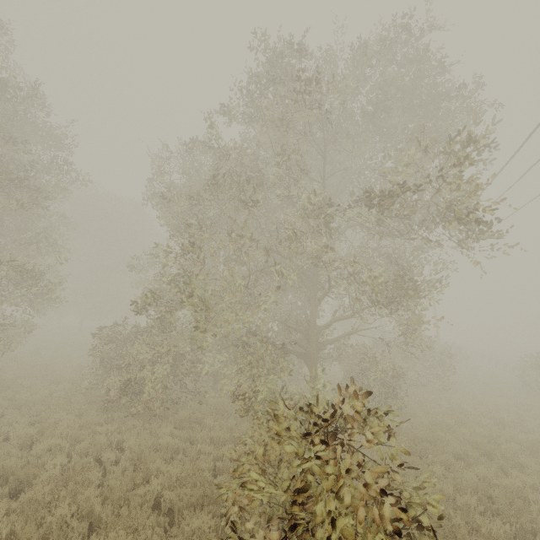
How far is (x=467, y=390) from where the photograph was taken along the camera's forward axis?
60.2 feet

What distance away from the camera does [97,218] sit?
2630cm

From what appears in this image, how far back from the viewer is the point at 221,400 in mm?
12070

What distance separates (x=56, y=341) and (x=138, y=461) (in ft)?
71.9

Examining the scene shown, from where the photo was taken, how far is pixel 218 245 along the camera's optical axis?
8078 millimetres

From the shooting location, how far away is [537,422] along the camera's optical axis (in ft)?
42.7

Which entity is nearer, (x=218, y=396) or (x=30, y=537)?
(x=30, y=537)

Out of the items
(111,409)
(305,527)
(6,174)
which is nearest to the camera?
(305,527)

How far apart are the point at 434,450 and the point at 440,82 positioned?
1357 centimetres

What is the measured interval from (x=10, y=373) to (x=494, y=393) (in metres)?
27.0

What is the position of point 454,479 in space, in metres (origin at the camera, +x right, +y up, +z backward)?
(5.57, -6.34, -8.16)

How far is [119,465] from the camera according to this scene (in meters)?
7.33

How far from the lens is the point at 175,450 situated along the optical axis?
27.7 feet

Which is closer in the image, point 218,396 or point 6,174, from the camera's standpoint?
point 6,174

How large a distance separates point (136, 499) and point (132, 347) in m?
6.42

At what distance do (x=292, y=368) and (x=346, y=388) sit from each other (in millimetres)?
13480

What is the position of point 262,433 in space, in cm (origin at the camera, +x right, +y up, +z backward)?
(-11, -252, -416)

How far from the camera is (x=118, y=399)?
10008 mm

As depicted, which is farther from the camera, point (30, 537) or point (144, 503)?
point (144, 503)

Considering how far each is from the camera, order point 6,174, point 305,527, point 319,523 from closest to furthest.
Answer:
point 319,523 < point 305,527 < point 6,174

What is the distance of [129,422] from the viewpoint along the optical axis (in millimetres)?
9273

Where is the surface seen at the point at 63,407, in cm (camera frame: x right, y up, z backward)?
(-752, -503, -984)
